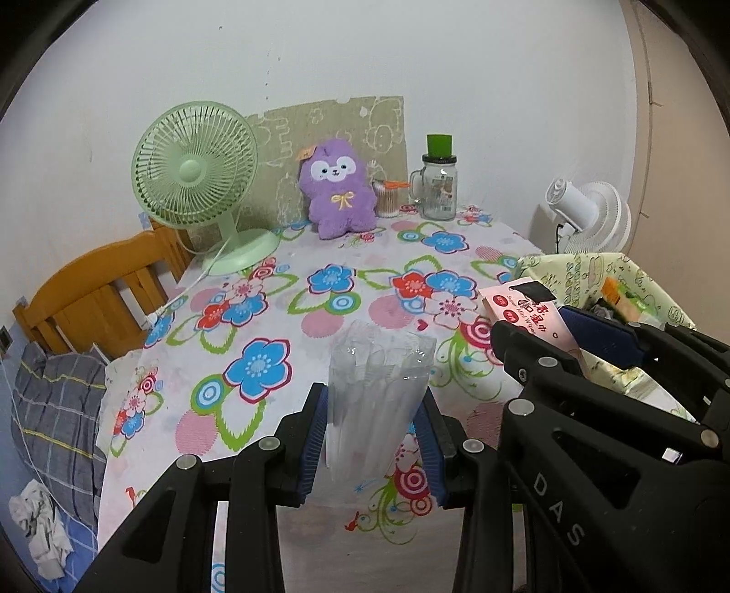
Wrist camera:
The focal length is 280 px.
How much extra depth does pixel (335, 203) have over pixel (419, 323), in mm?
172 mm
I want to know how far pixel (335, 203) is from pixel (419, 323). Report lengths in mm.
308 mm
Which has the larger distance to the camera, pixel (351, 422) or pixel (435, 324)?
pixel (435, 324)
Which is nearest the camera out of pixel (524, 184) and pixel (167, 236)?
pixel (167, 236)
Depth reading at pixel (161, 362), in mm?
309 mm
